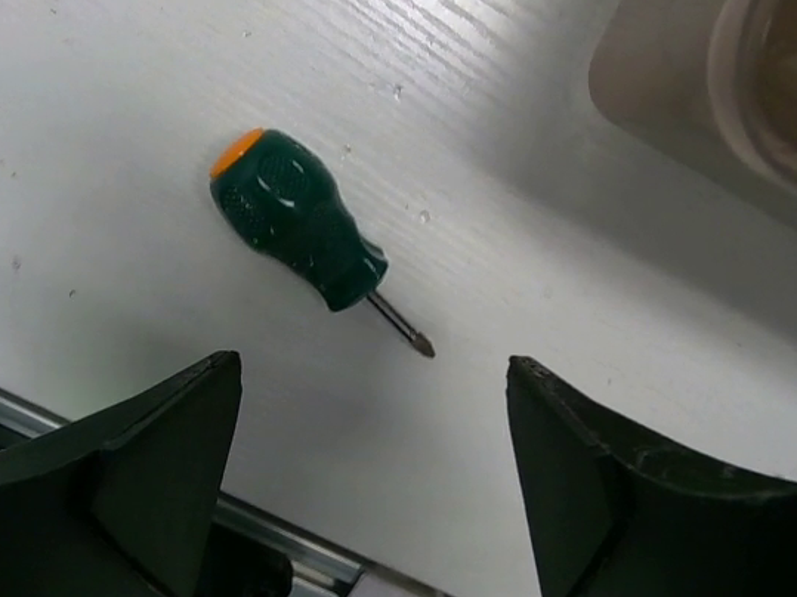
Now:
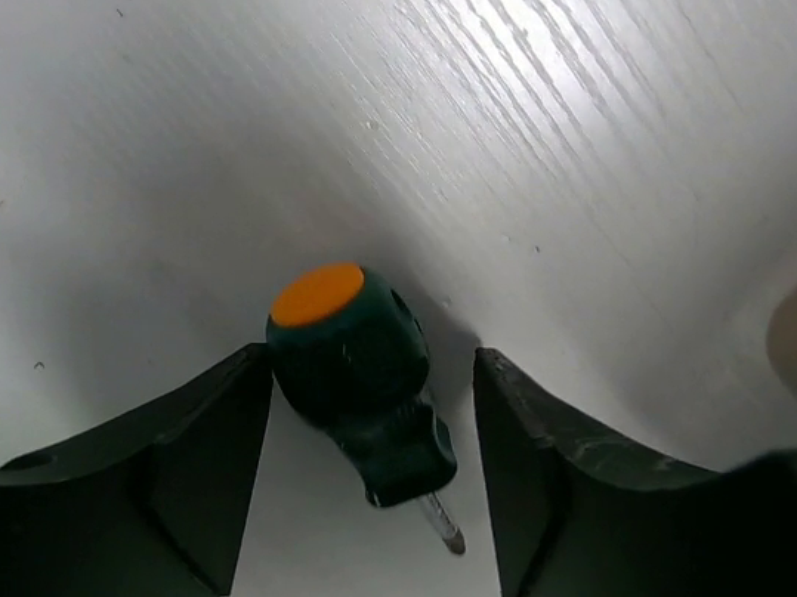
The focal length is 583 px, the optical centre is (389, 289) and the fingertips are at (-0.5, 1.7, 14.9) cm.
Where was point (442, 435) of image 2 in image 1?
[365, 237]
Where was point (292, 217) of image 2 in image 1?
[209, 114]
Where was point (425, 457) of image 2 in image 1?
[357, 259]
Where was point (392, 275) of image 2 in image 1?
[291, 130]
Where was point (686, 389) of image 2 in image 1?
[560, 166]
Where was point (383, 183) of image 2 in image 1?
[268, 73]
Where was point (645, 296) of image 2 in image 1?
[496, 100]
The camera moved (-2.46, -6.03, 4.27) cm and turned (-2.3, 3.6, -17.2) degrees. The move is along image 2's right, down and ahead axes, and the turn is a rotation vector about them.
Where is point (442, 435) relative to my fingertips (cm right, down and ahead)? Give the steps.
In image 1: (365, 237)
Lens distortion: small
Corrected for the turn = (365, 237) rotated by (2.3, -3.6, 17.2) degrees = (349, 203)
Shift in y = 203 − 435 = -232 px
Pixels from centre = 203 − 289 = -86 px
Depth = (focal length × move down − pixels from centre × move ahead) / shift = (583 × (-6.03) − (-86) × 4.27) / (-232) = (-3515.49 − (-367.22)) / (-232) = -3148.27 / (-232) = 13.6 cm
Right of the camera = (x − centre x) × depth / focal length = (442 − 389) × 13.6 / 583 = 1.2 cm
Down from the camera = (y − centre y) × depth / focal length = (435 − 289) × 13.6 / 583 = 3.4 cm
Offset = (right, down, depth) − fingertips = (1.2, 3.4, 13.6) − (-0.5, 1.7, 14.9) = (1.7, 1.7, -1.3) cm
Between the fingers? yes
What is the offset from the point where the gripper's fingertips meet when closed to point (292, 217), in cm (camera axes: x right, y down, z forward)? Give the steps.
In image 1: (209, 114)
Lens distortion: small
Corrected for the turn = (209, 114) rotated by (2.3, -3.6, 17.2) degrees = (232, 32)
Shift in y = 32 − 217 = -185 px
Pixels from centre = 32 − 289 = -257 px
Depth = (focal length × move down − pixels from centre × move ahead) / shift = (583 × (-6.03) − (-257) × 4.27) / (-185) = (-3515.49 − (-1097.39)) / (-185) = -2418.1 / (-185) = 13.1 cm
Right of the camera = (x − centre x) × depth / focal length = (292 − 389) × 13.1 / 583 = -2.2 cm
Down from the camera = (y − centre y) × depth / focal length = (217 − 289) × 13.1 / 583 = -1.6 cm
Offset = (right, down, depth) − fingertips = (-2.2, -1.6, 13.1) − (-0.5, 1.7, 14.9) = (-1.7, -3.3, -1.8) cm
Between the fingers? no
